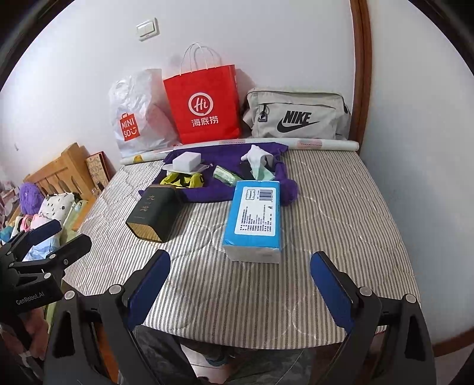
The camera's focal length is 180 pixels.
What's the straight distance from the green packet at (227, 175) over to the white Miniso plastic bag at (133, 115)? In cm, please.
=> 42.9 cm.
Could you figure out which of the red paper bag at (204, 104) and the dark green tin at (154, 212) is farther away?
=> The red paper bag.
I'm trying to figure out if the white Miniso plastic bag at (133, 115) or the striped quilted table at (326, 207) is closer to the camera. Which?
=> The striped quilted table.
How far is the blue tissue pack at (256, 216) from me, looking through this camera? In cm, please.
=> 30.5 cm.
For my depth test, please say which of the green packet at (227, 175) and the grey Nike bag at (296, 115) is the farther object.
=> The grey Nike bag.
